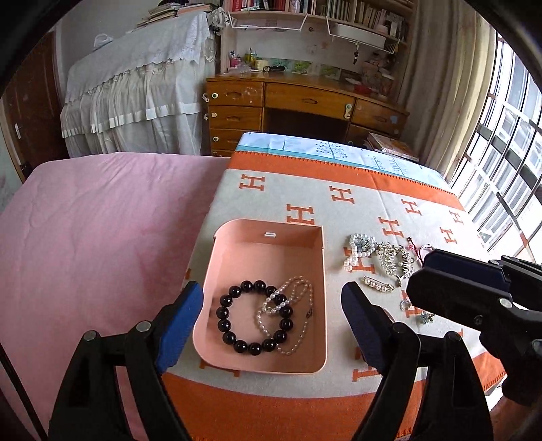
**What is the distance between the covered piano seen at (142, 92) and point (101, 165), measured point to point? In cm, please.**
About 61 centimeters

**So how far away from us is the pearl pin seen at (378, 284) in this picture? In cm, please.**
About 26 centimeters

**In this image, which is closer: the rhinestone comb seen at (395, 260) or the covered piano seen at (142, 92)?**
The rhinestone comb

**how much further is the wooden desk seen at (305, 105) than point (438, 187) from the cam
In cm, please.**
About 53 centimeters

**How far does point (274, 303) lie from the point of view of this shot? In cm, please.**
About 24 centimeters

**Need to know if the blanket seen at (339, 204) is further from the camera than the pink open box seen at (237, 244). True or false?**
True

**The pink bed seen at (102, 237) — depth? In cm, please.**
About 43 centimeters

